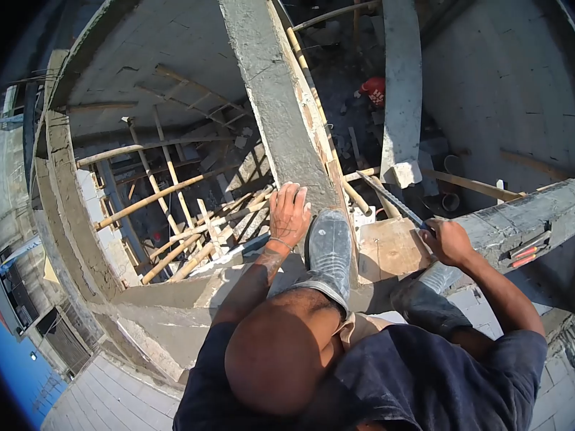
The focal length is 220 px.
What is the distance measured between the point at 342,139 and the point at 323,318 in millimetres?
2943

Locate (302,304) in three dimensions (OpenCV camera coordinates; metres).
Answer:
(0.018, 0.112, 0.264)

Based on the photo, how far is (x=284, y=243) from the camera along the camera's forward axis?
0.467 meters

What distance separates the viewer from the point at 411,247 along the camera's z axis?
615mm

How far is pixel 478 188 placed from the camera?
0.929 m

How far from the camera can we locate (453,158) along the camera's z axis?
69.81 inches

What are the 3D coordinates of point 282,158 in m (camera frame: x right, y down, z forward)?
(-0.013, -0.130, 0.498)

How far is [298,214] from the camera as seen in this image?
46.3 cm

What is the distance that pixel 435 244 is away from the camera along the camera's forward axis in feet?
1.099

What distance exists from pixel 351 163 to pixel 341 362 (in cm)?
299.3

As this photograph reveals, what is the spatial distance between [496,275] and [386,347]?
22.5 cm

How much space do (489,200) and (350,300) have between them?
1875 mm

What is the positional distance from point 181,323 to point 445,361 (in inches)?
39.57

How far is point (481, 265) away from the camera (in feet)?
0.839

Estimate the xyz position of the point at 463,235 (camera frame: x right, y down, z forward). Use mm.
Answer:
(315, 34, 304)

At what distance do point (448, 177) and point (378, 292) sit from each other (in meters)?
1.277

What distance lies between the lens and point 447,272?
433 mm

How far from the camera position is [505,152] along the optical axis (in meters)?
1.022

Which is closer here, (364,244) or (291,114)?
(291,114)
